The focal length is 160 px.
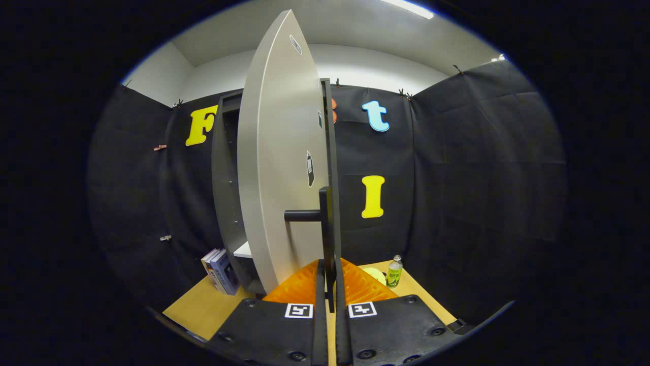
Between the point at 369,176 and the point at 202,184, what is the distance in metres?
0.940

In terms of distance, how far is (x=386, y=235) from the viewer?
886 mm

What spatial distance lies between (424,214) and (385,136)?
0.554m

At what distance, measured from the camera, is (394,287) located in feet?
1.687

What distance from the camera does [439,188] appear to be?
2.338 feet

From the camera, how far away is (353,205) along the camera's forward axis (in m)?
0.854

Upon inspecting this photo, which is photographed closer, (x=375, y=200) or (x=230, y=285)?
(x=230, y=285)

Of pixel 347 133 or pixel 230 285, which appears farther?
pixel 347 133

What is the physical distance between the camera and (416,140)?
84.9 cm

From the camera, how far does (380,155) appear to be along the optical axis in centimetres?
84.9

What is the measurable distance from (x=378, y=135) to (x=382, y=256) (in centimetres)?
82.7

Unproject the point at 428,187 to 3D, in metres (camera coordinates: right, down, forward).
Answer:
(0.548, 0.013, 0.786)

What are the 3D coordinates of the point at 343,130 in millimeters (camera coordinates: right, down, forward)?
(70, -332, 818)

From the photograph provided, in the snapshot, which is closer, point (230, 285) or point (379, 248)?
point (230, 285)

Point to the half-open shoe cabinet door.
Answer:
(279, 173)

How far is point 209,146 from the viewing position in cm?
70.9

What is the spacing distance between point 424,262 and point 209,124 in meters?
1.574

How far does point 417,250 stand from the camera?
820 millimetres
